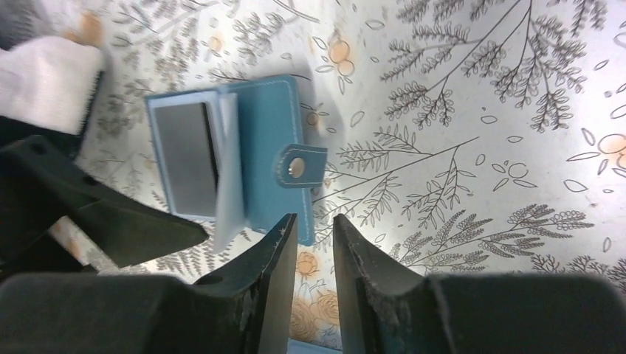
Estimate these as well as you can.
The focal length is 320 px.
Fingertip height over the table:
5.9 cm.
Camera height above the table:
18.0 cm.
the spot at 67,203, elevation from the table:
9.0 cm.
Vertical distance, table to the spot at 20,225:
11.2 cm.
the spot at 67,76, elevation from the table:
3.9 cm.
